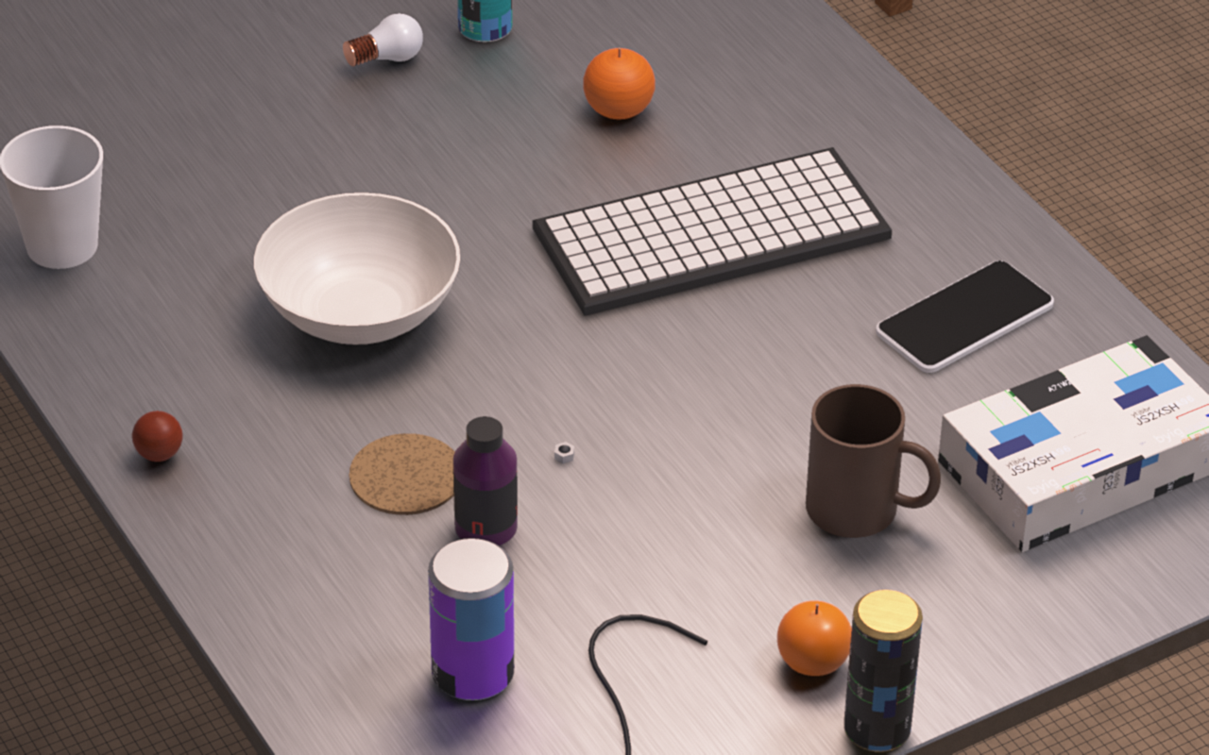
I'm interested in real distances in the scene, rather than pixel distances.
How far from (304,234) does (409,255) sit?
96 millimetres

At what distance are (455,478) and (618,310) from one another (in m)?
0.323

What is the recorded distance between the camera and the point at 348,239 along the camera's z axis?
315.9 cm

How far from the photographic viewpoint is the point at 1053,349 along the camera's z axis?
309.4 cm

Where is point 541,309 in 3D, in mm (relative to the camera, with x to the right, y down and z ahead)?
(-56, -61, 3127)

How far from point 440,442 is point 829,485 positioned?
0.343 meters

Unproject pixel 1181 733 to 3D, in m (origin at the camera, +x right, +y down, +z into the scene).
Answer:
(0.653, 0.404, 3.978)

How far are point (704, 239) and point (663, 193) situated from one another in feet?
0.242

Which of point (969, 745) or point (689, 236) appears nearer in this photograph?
point (969, 745)

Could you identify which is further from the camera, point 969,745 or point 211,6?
point 211,6

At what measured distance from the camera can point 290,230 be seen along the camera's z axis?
313.3cm

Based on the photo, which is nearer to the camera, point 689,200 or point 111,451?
point 111,451

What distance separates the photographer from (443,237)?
122.86 inches

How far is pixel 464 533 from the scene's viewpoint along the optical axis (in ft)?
9.521

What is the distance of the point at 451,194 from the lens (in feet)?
10.648

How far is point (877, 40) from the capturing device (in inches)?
194.73

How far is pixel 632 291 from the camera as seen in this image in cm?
312.5
